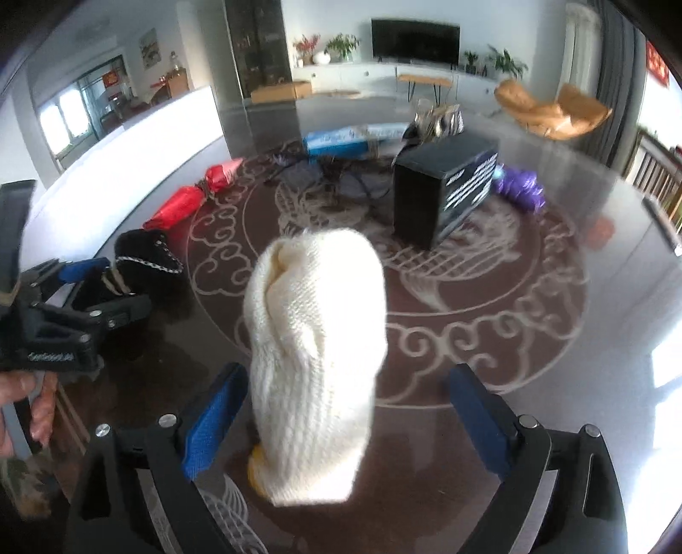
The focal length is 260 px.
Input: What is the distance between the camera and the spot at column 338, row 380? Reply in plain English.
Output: 2.7 inches.
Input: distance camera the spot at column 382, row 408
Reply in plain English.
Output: The depth is 4.4 inches.
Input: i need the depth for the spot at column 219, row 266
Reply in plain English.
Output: The spot at column 219, row 266 sits about 6.8 inches away.
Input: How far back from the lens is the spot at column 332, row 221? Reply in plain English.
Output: I'd say 7.5 inches.
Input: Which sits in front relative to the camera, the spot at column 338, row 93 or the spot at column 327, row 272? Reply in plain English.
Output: The spot at column 327, row 272 is the nearer one.
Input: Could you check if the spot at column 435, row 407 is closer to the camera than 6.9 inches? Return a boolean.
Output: True
